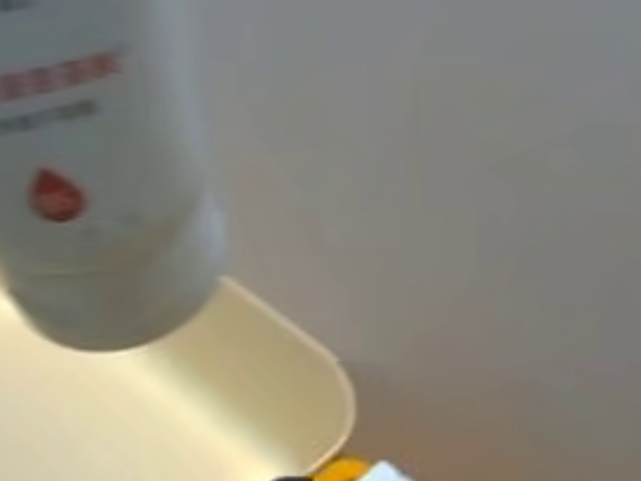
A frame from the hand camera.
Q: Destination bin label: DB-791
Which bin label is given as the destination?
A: The destination bin label is DB-791.
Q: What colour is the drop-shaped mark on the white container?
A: Red.
Q: camera to the tube @ (x=29, y=69) longer than camera to point (x=527, y=78)? True or false?
A: false
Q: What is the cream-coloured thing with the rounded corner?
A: It looks like an open plastic bin or tray.
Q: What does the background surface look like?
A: It is a plain, smooth grey surface.
